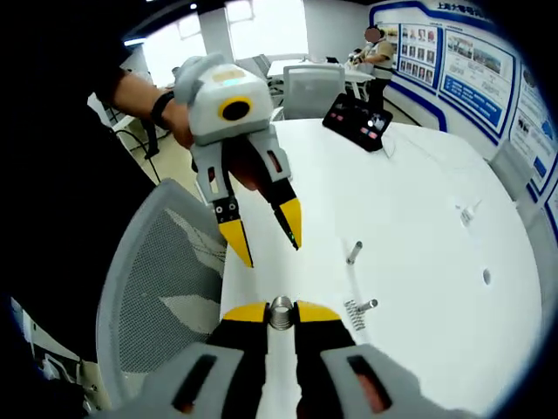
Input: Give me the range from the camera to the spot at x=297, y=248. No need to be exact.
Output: 18 centimeters
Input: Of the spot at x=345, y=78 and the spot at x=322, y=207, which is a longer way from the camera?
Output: The spot at x=345, y=78
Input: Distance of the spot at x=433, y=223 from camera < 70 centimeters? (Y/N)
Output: Y
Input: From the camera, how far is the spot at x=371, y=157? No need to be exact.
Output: 46 centimeters
